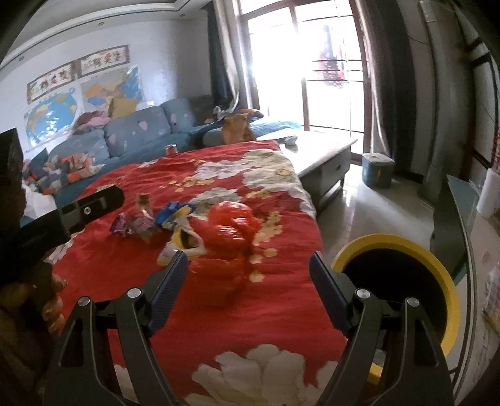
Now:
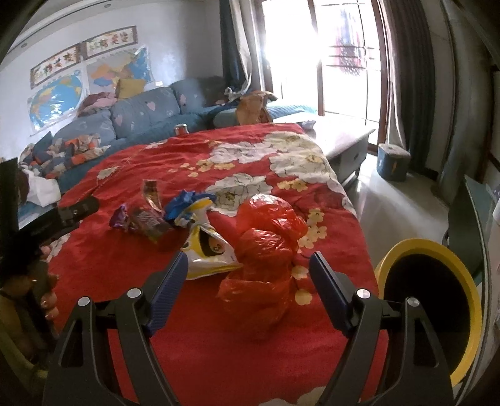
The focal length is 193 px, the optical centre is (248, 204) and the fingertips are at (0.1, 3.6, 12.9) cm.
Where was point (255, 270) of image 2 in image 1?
[215, 252]
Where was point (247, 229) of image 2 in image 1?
[213, 225]
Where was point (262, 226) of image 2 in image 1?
[223, 223]
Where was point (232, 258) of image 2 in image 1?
[202, 248]
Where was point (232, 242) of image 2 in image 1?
[203, 237]
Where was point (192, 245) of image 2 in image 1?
[174, 239]
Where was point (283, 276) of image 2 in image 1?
[237, 257]
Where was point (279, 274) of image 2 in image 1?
[234, 256]
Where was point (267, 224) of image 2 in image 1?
[228, 221]
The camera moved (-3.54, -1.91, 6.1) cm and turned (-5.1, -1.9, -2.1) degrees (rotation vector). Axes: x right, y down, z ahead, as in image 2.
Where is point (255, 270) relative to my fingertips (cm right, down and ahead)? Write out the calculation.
In image 1: (215, 252)
Lens distortion: small
Corrected for the turn = (215, 252) rotated by (5.1, 1.9, 2.1) degrees = (221, 233)
Disparity in y = 233 − 270 = -37 px
Pixels from centre = 233 − 204 = 29 px
Depth = (focal length × move down − pixels from centre × move ahead) ÷ disparity = (193 × (-1.91) − 29 × 6.1) ÷ (-37) = (-368.63 − 176.9) ÷ (-37) = -545.53 ÷ (-37) = 14.7 cm
Right of the camera ≈ 0.6 cm
Down from the camera ≈ 5.3 cm
Offset = (right, down, depth) − fingertips = (0.6, 5.3, 14.7) − (0.1, 3.6, 12.9) = (0.5, 1.7, 1.8) cm
Would closing now pinch that exact spot? no
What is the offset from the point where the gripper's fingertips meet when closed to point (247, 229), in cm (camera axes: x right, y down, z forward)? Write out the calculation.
In image 1: (213, 225)
Lens distortion: small
Corrected for the turn = (213, 225) rotated by (5.1, 1.9, 2.1) degrees = (219, 207)
Disparity in x = 219 − 247 = -28 px
Pixels from centre = 219 − 248 = -29 px
Depth = (focal length × move right − pixels from centre × move ahead) ÷ disparity = (193 × (-3.54) − (-29) × 6.1) ÷ (-28) = (-683.22 − (-176.9)) ÷ (-28) = -506.32 ÷ (-28) = 18.1 cm
Right of the camera = (x − centre x) × depth ÷ focal length = (247 − 248) × 18.1 ÷ 193 = -0.1 cm
Down from the camera = (y − centre y) × depth ÷ focal length = (229 − 204) × 18.1 ÷ 193 = 2.3 cm
Offset = (right, down, depth) − fingertips = (-0.1, 2.3, 18.1) − (0.1, 3.6, 12.9) = (-0.2, -1.3, 5.2) cm
Would closing now pinch that exact spot? no
